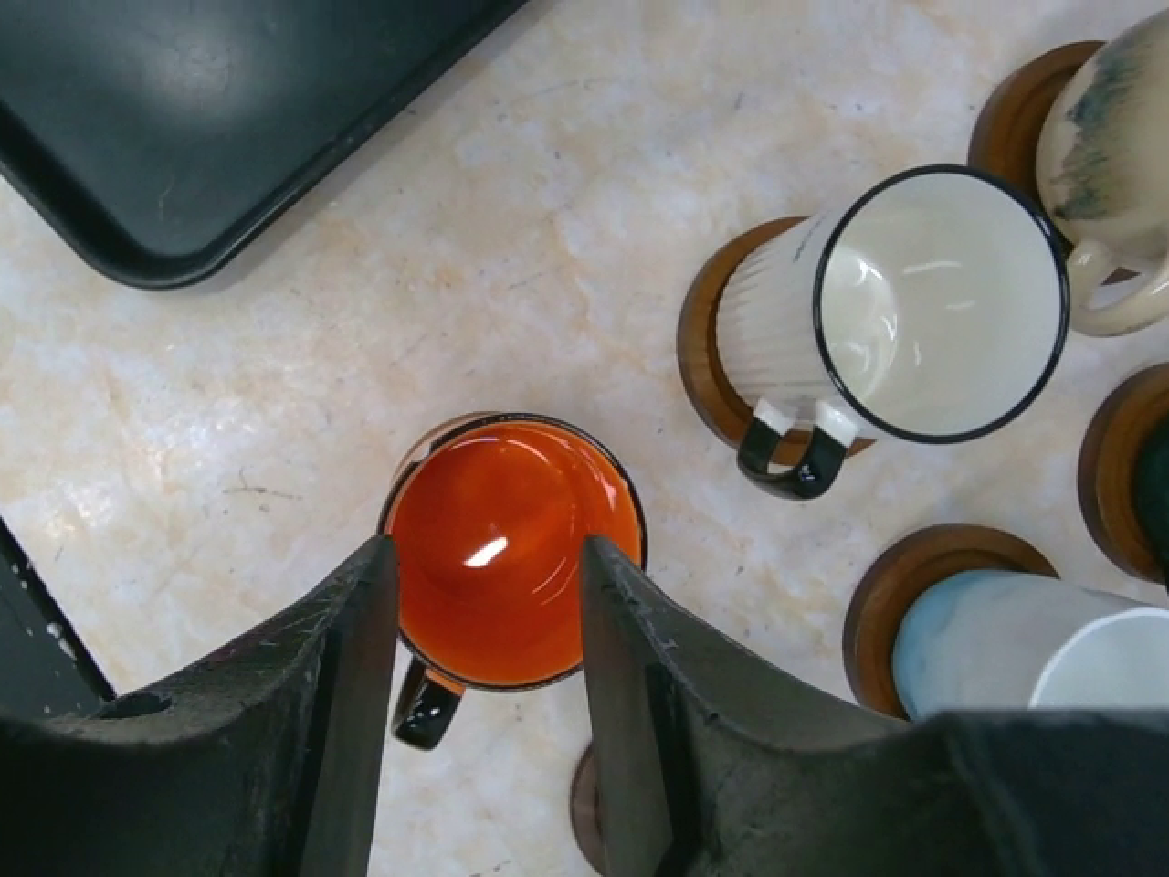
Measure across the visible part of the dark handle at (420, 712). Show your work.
Actual span ~ 2.6 cm
Opposite edges: (407, 743), (437, 676)
Span in the image = sqrt((437 - 407)**2 + (743 - 676)**2) = 73 px
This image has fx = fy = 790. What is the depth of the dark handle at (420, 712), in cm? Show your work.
Distance from the camera = focal length * actual span / span in the image = 790 * 2.6 / 73 = 28.1 cm
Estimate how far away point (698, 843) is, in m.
0.062
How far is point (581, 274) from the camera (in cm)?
34.2
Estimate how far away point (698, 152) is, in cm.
34.6
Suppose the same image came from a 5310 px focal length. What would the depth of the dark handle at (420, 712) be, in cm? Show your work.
Distance from the camera = focal length * actual span / span in the image = 5310 * 2.6 / 73 = 189.1 cm
